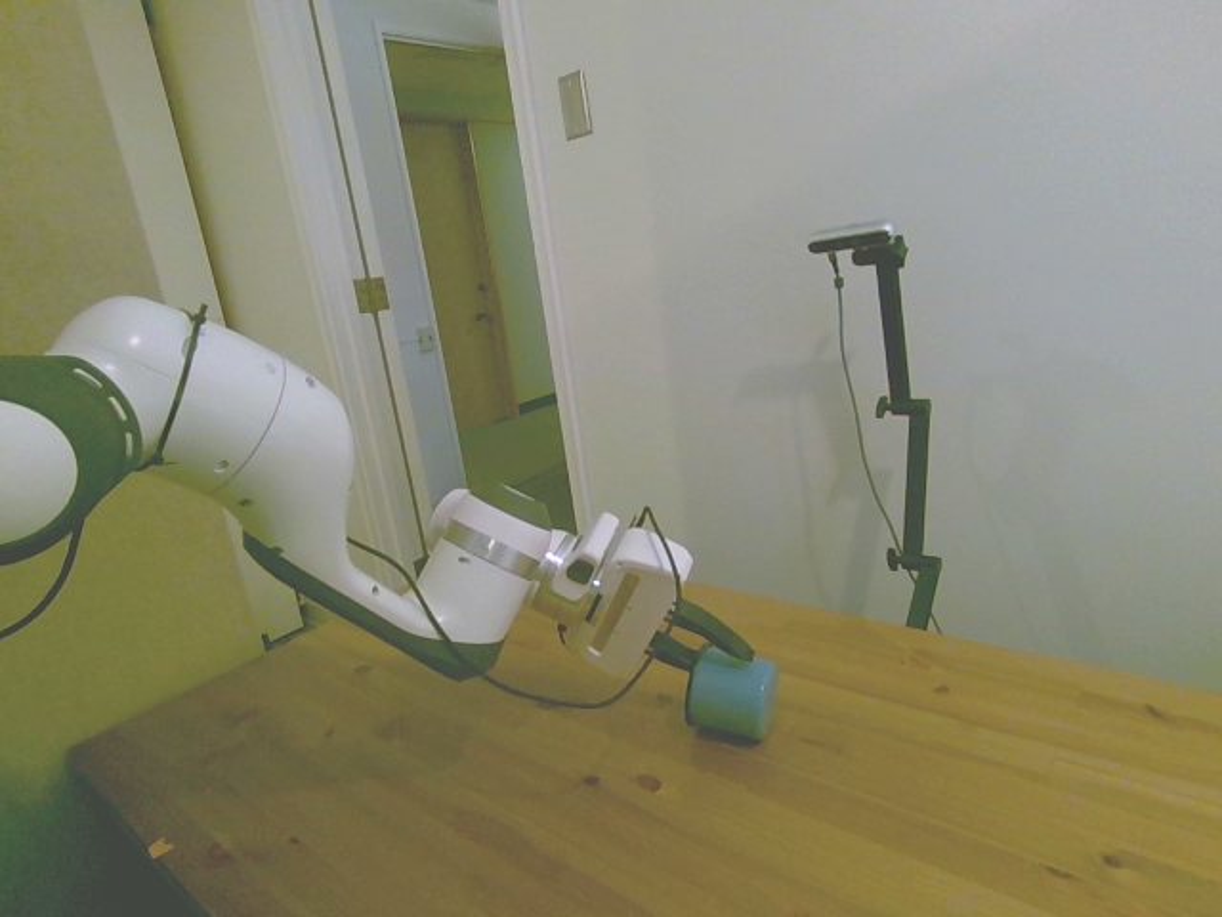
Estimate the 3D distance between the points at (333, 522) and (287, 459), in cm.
6.5
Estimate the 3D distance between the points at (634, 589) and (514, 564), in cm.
13.4
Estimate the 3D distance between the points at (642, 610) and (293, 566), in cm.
33.9
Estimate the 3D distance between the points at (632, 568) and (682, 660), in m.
0.137
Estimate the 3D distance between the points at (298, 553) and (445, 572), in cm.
14.5
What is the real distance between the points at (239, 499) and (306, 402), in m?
0.080
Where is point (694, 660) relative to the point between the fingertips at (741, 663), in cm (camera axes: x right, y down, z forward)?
-4.8, -0.1, 1.1
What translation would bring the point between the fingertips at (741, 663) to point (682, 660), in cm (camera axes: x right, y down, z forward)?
-6.0, -0.1, 1.1
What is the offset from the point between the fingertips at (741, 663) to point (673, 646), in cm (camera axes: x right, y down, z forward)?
-7.0, -1.4, 1.5
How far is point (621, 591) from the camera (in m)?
0.748
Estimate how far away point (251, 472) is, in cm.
49.6
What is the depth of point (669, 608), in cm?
74.5
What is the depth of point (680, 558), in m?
0.715
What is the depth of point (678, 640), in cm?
79.6
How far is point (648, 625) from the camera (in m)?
0.760
